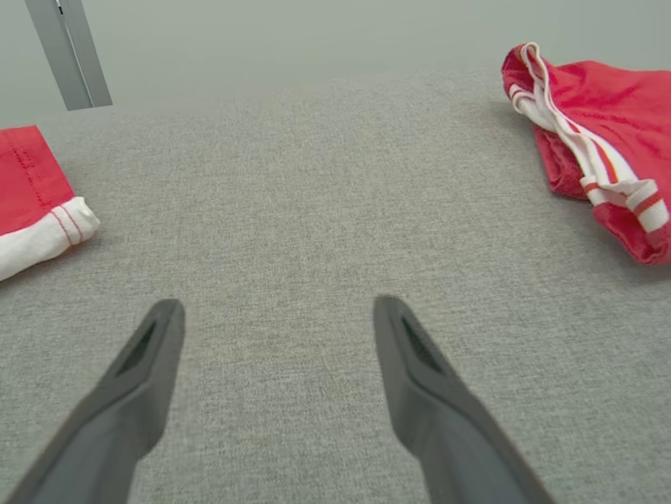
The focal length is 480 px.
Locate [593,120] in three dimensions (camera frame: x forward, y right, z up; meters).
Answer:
(0.289, 0.141, 0.072)

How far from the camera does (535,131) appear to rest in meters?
0.32

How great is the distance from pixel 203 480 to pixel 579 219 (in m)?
0.21

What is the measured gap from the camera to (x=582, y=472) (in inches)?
6.31

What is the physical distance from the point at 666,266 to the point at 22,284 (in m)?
0.29

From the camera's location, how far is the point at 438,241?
239 millimetres

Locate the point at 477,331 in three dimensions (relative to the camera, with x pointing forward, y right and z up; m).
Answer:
(0.199, 0.055, -0.032)

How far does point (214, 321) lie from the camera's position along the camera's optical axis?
19.6cm

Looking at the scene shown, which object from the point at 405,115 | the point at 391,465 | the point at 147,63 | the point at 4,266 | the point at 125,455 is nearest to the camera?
the point at 125,455

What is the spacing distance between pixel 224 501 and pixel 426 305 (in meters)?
0.11

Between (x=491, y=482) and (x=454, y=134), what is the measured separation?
284 millimetres

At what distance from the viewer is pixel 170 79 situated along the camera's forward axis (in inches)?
27.37

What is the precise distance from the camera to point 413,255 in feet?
0.75

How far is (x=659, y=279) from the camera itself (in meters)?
0.23

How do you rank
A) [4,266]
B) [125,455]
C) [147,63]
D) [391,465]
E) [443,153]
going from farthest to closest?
[147,63], [443,153], [4,266], [391,465], [125,455]

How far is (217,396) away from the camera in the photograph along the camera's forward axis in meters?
0.17

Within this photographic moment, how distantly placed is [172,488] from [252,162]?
20.1 cm

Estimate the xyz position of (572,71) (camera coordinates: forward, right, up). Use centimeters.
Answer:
(33.1, 14.9, 11.4)

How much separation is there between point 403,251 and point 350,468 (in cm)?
10.8

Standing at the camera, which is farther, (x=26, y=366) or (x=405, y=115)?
(x=405, y=115)

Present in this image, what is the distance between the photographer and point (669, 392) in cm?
18.3

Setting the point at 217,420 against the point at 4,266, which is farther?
the point at 4,266

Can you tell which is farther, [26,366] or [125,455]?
[26,366]
